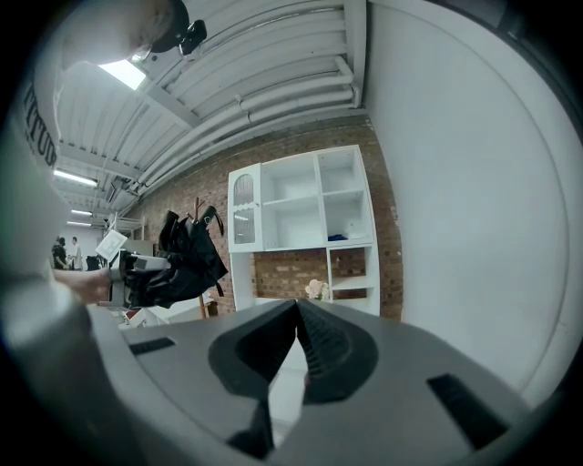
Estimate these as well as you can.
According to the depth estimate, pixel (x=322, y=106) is 1.026 meters from the camera.
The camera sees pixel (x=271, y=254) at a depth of 1.210 meters.
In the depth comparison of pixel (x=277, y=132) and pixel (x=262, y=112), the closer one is pixel (x=262, y=112).
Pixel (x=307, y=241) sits 1.055 meters from the camera.
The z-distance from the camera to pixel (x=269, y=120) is 1.179 meters.
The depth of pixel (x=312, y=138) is 1.202 meters.
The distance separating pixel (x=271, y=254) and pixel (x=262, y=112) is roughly 1.351 meters.
